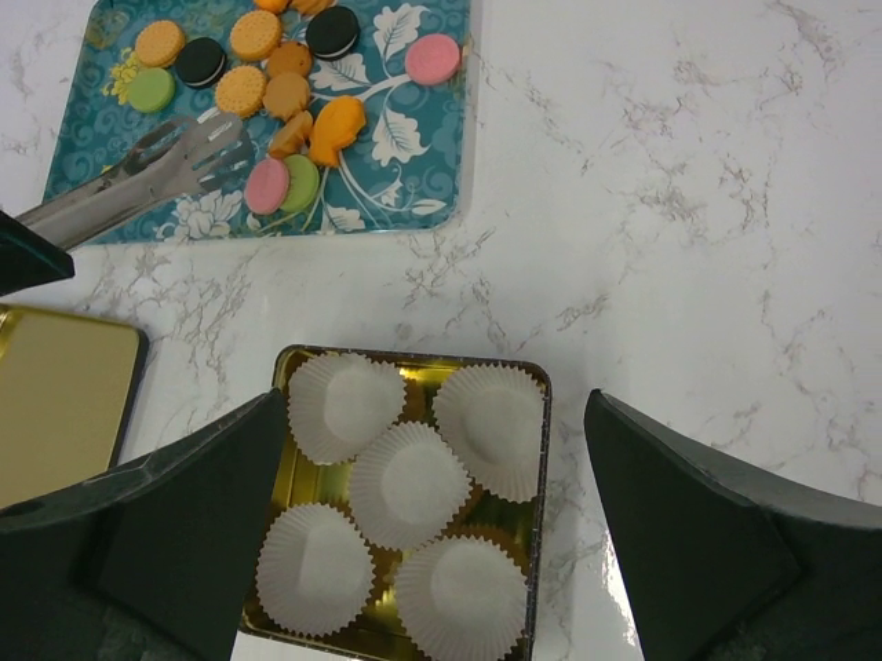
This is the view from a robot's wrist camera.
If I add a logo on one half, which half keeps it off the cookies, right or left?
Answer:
right
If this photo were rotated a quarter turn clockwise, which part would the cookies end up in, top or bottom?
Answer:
top
